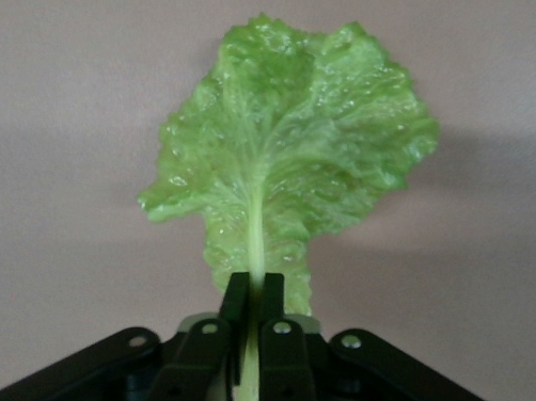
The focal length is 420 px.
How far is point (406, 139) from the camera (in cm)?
17.6
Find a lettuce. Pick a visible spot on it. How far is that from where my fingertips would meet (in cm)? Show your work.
Where the fingertips would meet: at (256, 313), depth ≈ 16.4 cm
Lettuce: at (303, 125), depth ≈ 16.0 cm
Ahead = object depth - fingertip depth = 16.0 - 16.4 = -0.4 cm
Right of the fingertips ≈ 1.9 cm
Down from the fingertips ≈ -7.5 cm
Straight-line distance = √(ahead² + right² + down²) = √((-0.4)² + 1.9² + (-7.5)²) = 7.7 cm
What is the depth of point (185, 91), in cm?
22.5
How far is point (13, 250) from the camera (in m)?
0.236
